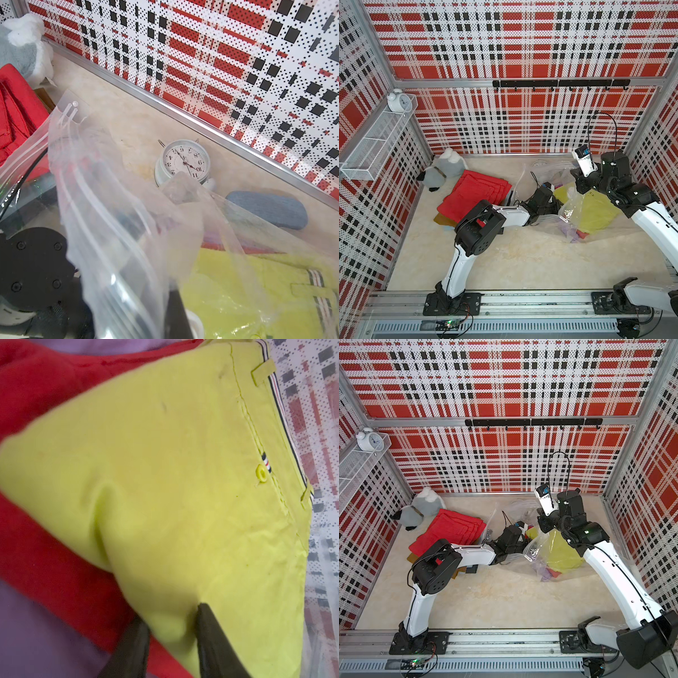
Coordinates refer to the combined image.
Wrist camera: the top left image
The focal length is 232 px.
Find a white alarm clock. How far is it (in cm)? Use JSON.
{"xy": [184, 161], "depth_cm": 48.1}
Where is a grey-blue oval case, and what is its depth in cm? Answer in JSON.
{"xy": [267, 210], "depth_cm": 48.7}
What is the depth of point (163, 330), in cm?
6.9
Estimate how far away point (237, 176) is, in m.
0.546
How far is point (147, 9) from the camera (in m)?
0.507
